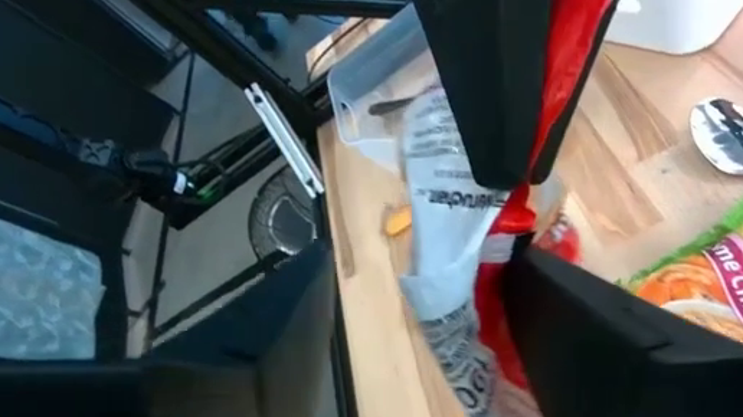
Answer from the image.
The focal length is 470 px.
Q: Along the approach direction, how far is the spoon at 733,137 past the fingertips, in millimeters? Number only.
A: 193
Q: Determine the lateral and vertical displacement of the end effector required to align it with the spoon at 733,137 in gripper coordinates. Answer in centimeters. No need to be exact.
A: 21 to the right, 2 down
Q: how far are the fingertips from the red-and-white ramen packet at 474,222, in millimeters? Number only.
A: 19
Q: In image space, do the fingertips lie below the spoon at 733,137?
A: yes
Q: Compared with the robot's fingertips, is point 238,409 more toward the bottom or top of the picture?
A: bottom
